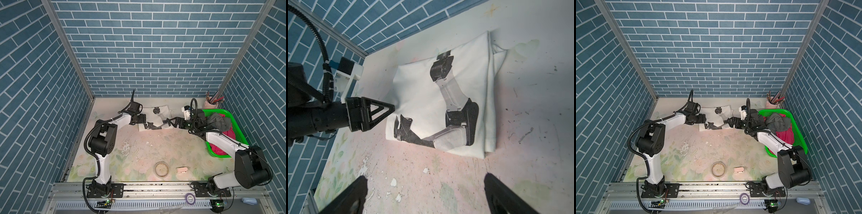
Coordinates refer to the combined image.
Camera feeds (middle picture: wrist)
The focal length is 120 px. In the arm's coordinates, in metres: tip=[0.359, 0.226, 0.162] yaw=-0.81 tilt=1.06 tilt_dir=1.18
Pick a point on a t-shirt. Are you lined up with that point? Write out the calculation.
T-shirt: at (416, 88)
Where the gripper would land, going straight down: (475, 176)
Error right in the picture ≈ -0.107 m
Error up in the picture ≈ 0.200 m
Picture right, in the arm's axes = (cos(yaw), sin(yaw)) = (cos(-0.81), sin(-0.81)) = (0.689, -0.724)
Picture up, in the arm's axes = (-sin(yaw), cos(yaw)) = (0.724, 0.689)
Move = error right × picture right + error up × picture up = -0.107 × (0.689, -0.724) + 0.200 × (0.724, 0.689) = (0.071, 0.215) m
Goal = tip + move = (0.359, 0.226) + (0.071, 0.215) = (0.430, 0.441) m
Distance to move = √(0.071² + 0.215²) = 0.226 m
Lined up (within 0.02 m)? 0.226 ≥ 0.02, so no
